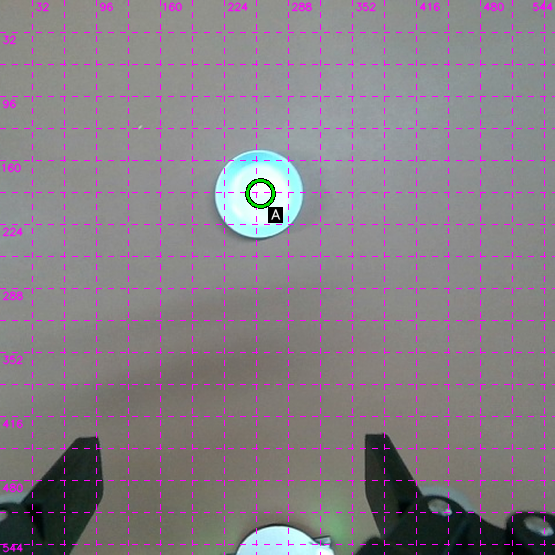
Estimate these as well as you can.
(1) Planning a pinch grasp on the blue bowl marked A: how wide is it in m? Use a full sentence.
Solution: Edge to edge, the blue bowl marked A spans 0.127 m.
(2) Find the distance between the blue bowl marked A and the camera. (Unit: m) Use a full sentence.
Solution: The photo places the blue bowl marked A at a depth of 0.660 m.
